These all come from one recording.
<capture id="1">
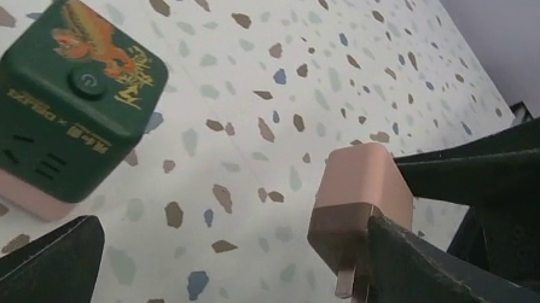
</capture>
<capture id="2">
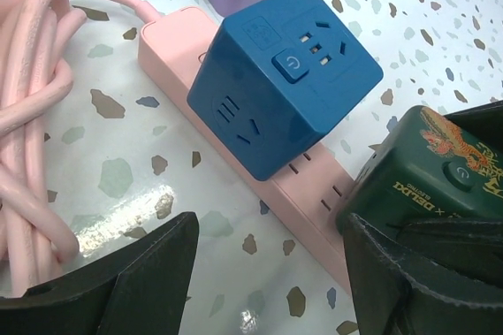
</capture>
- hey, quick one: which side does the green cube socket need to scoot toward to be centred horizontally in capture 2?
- Left
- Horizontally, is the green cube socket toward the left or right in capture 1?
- Left
